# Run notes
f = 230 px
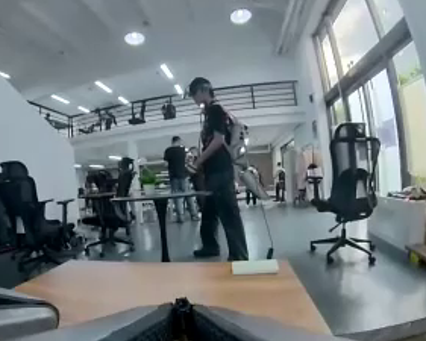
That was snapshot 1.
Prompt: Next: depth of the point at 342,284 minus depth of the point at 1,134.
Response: Approximately -1.48 m.

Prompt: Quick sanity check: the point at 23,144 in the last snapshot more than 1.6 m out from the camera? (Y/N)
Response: Y.

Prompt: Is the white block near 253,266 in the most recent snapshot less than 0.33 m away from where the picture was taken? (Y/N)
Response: N.

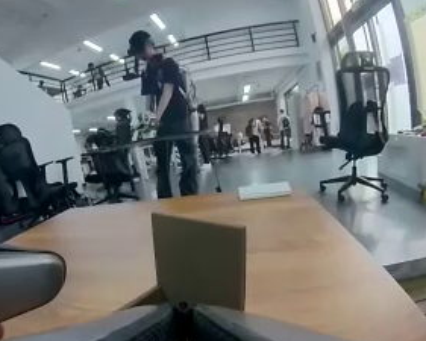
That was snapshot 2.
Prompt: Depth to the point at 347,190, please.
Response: Approximately 2.04 m.

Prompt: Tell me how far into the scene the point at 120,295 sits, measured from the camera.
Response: Approximately 0.31 m.

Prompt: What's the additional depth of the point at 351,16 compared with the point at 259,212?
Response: Approximately 2.77 m.

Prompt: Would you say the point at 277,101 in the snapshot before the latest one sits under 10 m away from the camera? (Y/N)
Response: Y.

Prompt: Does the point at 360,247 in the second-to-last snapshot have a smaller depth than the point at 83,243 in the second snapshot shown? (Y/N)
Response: N.

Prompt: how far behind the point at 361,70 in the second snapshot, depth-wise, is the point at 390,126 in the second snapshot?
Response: Approximately 1.54 m.

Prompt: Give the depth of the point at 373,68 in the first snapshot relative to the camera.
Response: Approximately 3.17 m.

